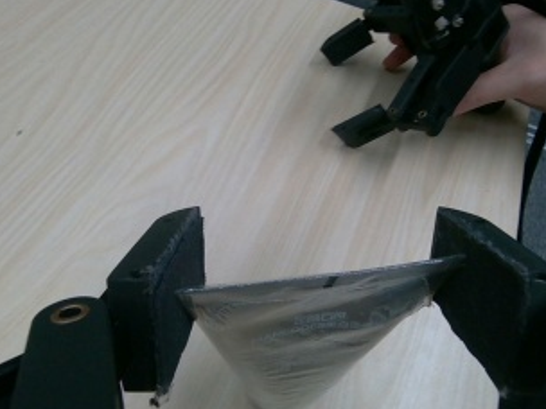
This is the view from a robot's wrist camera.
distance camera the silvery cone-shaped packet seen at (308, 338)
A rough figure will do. Roughly 8 cm
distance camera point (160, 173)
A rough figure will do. Roughly 28 cm
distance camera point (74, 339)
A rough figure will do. Roughly 6 cm
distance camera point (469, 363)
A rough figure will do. Roughly 22 cm
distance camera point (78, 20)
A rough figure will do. Roughly 35 cm
